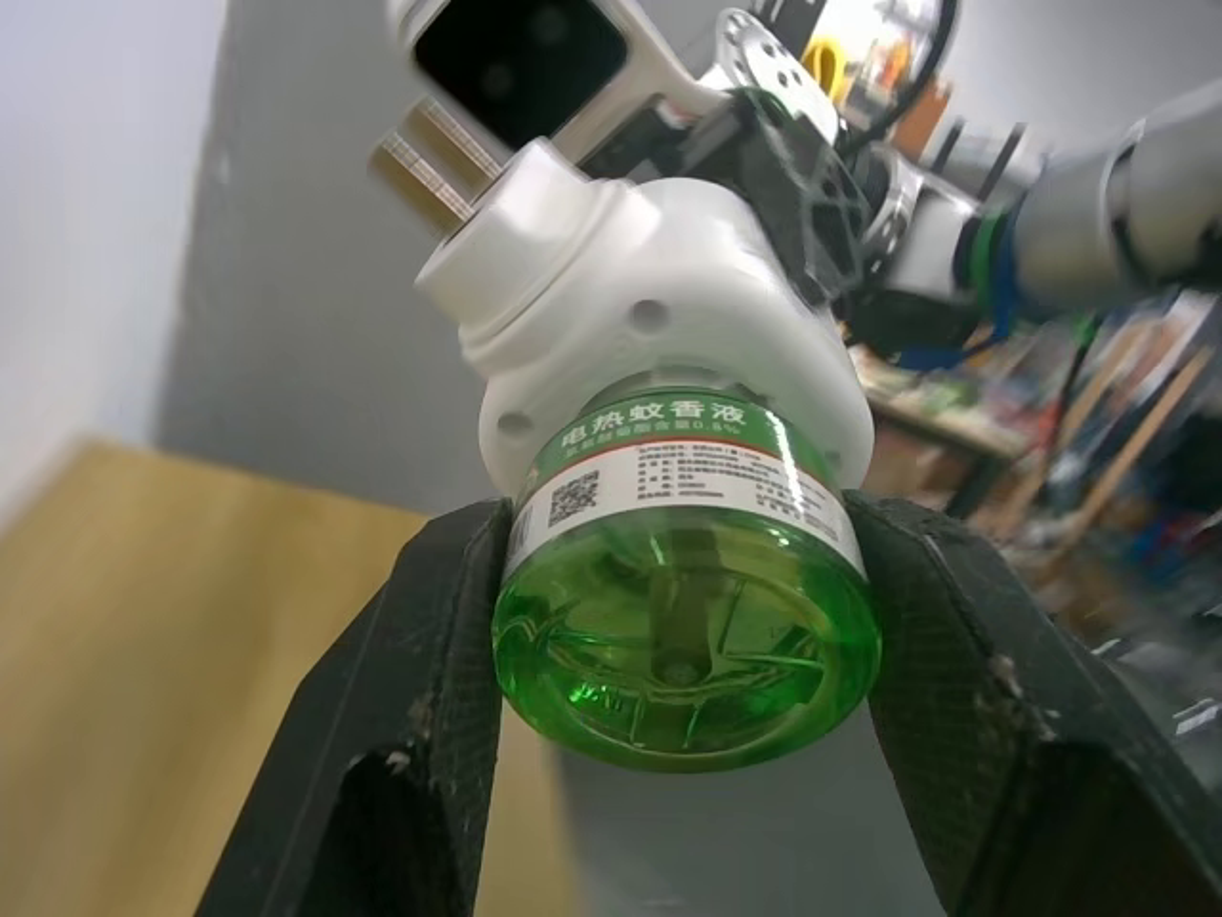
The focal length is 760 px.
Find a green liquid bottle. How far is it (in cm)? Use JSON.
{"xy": [678, 595], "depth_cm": 7.7}
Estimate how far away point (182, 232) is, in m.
0.55
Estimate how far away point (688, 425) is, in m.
0.09
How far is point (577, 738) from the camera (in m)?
0.09
